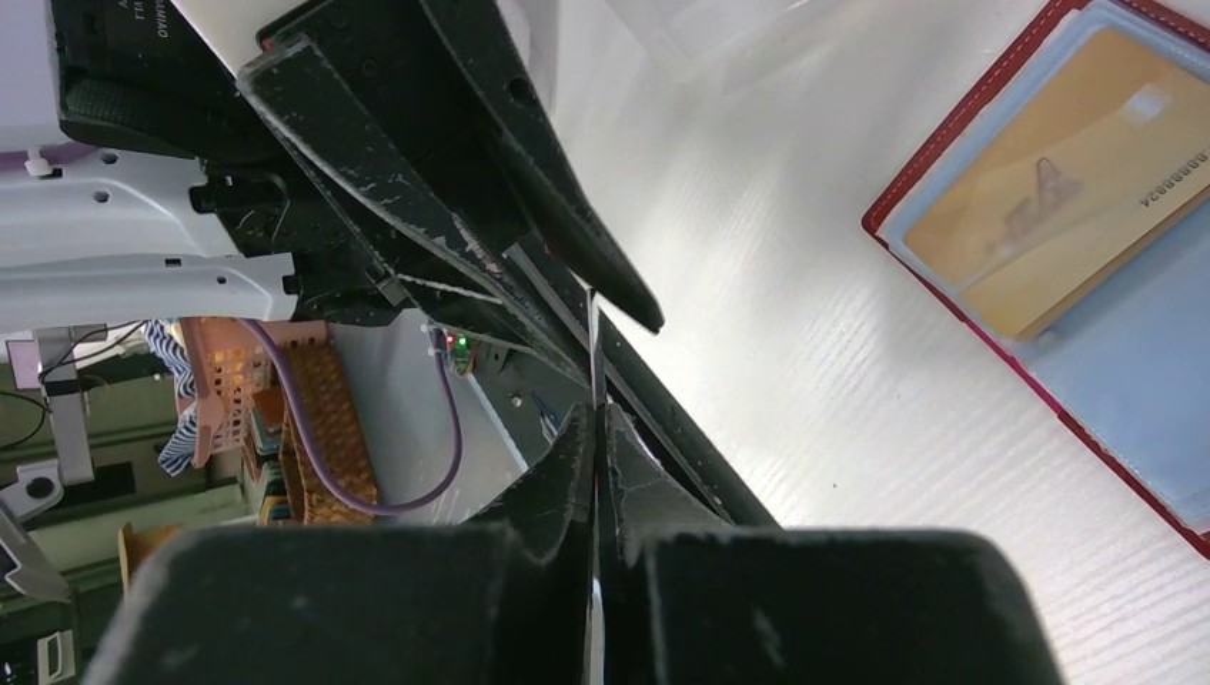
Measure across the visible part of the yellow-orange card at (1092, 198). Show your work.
True size: about 5.7 cm
Edges: (1009, 121), (1141, 245)
Size in the image = sqrt((1141 - 1009)^2 + (245 - 121)^2) = 181 px
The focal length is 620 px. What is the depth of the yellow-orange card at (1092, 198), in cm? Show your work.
Depth = focal length * true size / size in the image = 620 * 5.7 / 181 = 19.5 cm
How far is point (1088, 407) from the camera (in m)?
0.199
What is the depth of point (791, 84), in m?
0.277
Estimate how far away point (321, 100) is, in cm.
16.1
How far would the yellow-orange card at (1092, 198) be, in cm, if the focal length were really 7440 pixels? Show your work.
Depth = focal length * true size / size in the image = 7440 * 5.7 / 181 = 234.3 cm
